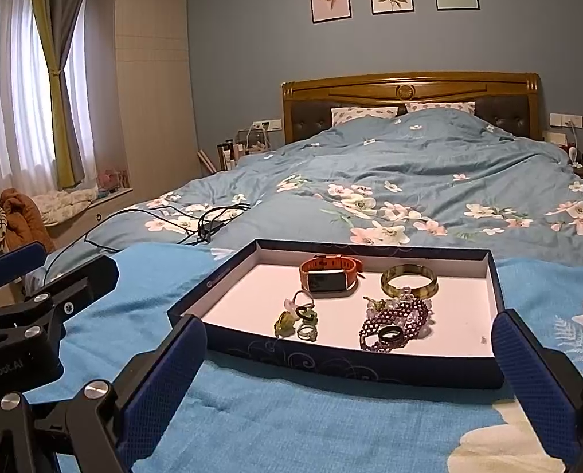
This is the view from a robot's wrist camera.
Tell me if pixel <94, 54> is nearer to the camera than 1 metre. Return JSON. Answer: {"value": false}
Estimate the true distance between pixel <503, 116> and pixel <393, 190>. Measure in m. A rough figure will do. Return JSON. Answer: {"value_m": 1.4}
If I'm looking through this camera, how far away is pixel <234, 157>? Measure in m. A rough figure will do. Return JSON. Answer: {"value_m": 2.6}
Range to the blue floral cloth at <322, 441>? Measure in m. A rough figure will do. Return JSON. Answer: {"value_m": 0.2}
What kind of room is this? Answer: It is a bedroom.
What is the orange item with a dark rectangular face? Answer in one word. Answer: Watch
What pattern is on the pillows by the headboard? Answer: The pillows have a floral pattern.
